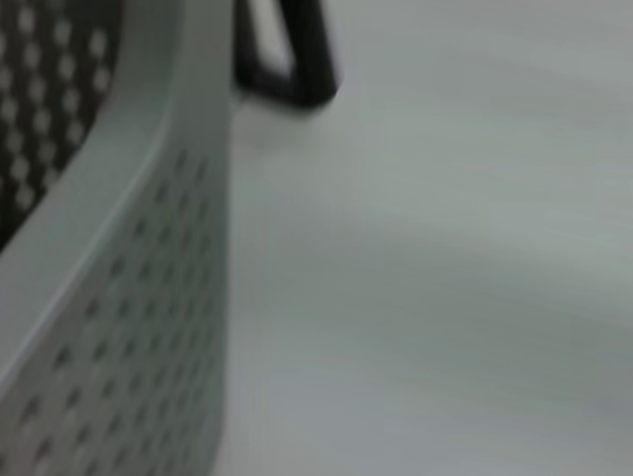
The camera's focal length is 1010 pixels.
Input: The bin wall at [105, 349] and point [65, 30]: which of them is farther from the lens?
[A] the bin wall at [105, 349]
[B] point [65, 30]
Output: [B]
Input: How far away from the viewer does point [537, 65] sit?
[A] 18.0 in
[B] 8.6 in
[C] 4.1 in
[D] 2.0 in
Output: [A]
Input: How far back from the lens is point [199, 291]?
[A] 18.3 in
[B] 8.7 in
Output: [B]
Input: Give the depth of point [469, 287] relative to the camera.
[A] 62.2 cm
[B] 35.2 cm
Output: [B]
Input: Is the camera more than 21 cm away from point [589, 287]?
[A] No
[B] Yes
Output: [B]
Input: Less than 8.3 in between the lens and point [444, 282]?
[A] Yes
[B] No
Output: [B]
